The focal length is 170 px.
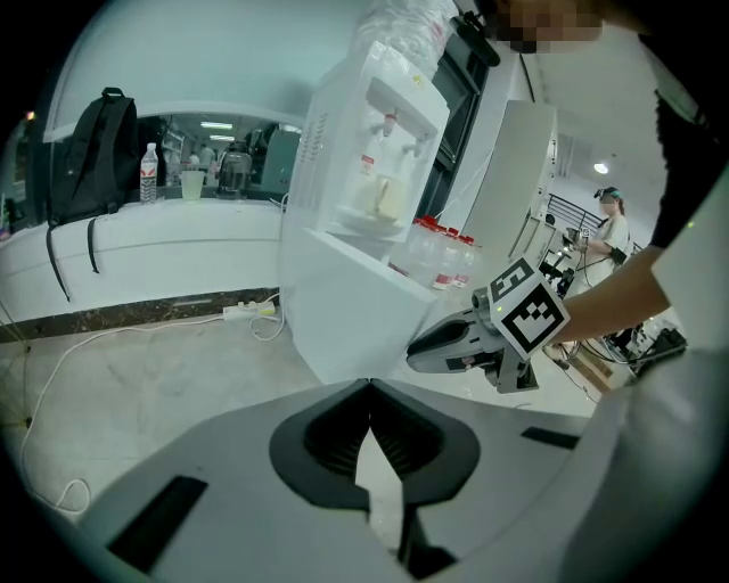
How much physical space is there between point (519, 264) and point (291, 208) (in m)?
0.537

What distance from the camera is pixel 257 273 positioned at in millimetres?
566

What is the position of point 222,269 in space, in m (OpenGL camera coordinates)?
(-0.486, 0.079, -0.481)

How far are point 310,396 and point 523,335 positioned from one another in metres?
0.186

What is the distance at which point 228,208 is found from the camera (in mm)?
410

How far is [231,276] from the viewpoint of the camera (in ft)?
1.675

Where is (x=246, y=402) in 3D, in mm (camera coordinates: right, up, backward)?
(-309, -285, -347)

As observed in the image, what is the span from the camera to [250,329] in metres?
0.534

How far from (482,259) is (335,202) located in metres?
1.258

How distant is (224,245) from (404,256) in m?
0.702

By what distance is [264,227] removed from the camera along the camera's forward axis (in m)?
0.502

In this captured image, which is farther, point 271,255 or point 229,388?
point 271,255

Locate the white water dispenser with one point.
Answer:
(365, 171)

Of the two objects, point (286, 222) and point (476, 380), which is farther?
point (476, 380)

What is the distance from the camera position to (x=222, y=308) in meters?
0.538

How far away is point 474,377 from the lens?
634 millimetres

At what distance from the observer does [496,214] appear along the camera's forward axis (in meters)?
1.066

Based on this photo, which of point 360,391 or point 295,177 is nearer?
point 360,391
